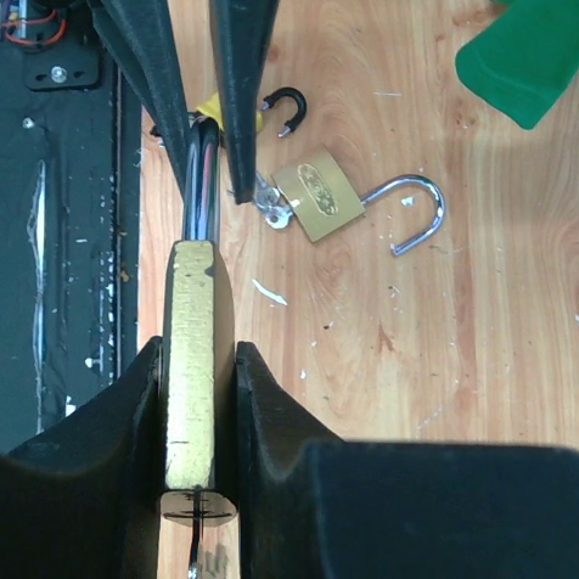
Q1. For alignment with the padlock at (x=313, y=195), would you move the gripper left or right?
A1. right

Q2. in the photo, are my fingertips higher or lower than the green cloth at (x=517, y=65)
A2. lower

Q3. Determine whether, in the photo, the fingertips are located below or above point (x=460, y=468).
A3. above

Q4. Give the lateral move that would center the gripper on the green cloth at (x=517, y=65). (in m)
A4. right: 0.159m

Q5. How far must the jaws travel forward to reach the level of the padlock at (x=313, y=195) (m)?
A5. around 0.244m

